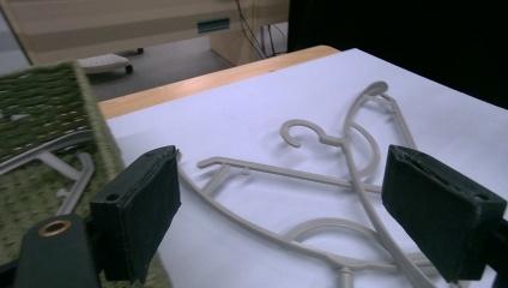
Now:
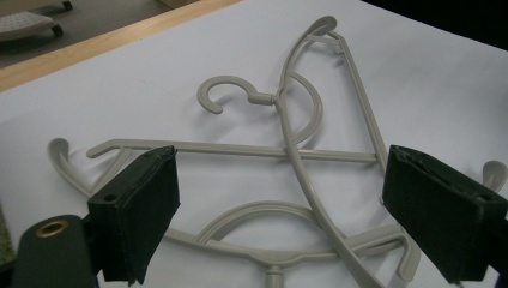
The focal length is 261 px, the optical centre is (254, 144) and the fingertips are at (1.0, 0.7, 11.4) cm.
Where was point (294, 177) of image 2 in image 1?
[359, 203]
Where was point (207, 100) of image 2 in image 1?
[288, 136]
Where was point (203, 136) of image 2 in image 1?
[281, 163]
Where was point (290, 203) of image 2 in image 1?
[356, 223]
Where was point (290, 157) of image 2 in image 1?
[355, 187]
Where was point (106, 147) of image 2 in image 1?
[211, 161]
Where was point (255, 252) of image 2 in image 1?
[329, 255]
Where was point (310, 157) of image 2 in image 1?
[371, 190]
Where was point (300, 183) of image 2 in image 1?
[364, 207]
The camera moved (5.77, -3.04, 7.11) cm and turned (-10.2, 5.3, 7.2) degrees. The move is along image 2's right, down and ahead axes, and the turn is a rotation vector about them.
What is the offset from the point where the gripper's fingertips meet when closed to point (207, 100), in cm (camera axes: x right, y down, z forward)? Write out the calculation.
Same point in image 1: (288, 136)
Lens distortion: small
Without the rotation = (288, 136) rotated by (10.2, -5.3, -7.2) degrees = (260, 86)
Disparity in x = 260 − 207 = 53 px
Pixels from centre = 260 − 254 = 6 px
Depth = (focal length × move right − pixels from centre × move ahead) / disparity = (261 × 5.77 − 6 × 7.11) / 53 = (1505.97 − 42.66) / 53 = 1463.31 / 53 = 27.6 cm
Right of the camera = (x − centre x) × depth / focal length = (207 − 254) × 27.6 / 261 = -5.0 cm
Down from the camera = (y − centre y) × depth / focal length = (100 − 144) × 27.6 / 261 = -4.7 cm
From the fingertips = (right, down, depth) − fingertips = (-5.0, -4.7, 27.6) − (1.0, 0.7, 11.4) = (-6.0, -5.4, 16.2) cm
Between the fingers? no
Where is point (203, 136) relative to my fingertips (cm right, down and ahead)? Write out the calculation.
Same point in image 1: (281, 163)
Lens distortion: small
Without the rotation = (281, 163) rotated by (10.2, -5.3, -7.2) degrees = (256, 114)
Disparity in x = 256 − 203 = 53 px
Pixels from centre = 256 − 254 = 2 px
Depth = (focal length × move right − pixels from centre × move ahead) / disparity = (261 × 5.77 − 2 × 7.11) / 53 = (1505.97 − 14.22) / 53 = 1491.75 / 53 = 28.1 cm
Right of the camera = (x − centre x) × depth / focal length = (203 − 254) × 28.1 / 261 = -5.5 cm
Down from the camera = (y − centre y) × depth / focal length = (136 − 144) × 28.1 / 261 = -0.9 cm
From the fingertips = (right, down, depth) − fingertips = (-5.5, -0.9, 28.1) − (1.0, 0.7, 11.4) = (-6.5, -1.6, 16.7) cm
Between the fingers? no
